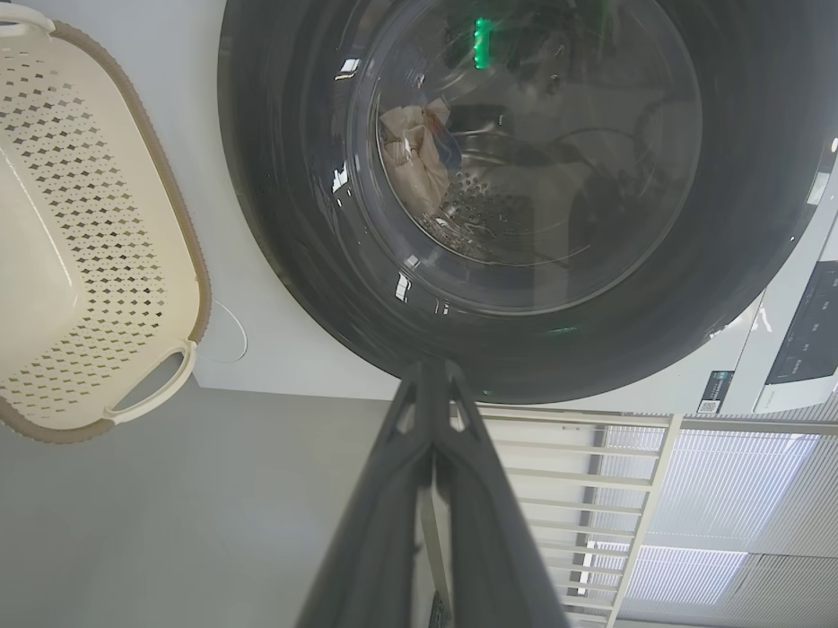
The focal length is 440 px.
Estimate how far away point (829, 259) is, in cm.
37.0
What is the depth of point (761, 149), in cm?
30.7
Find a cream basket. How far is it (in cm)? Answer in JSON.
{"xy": [39, 288], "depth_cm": 40.9}
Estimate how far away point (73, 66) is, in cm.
33.0
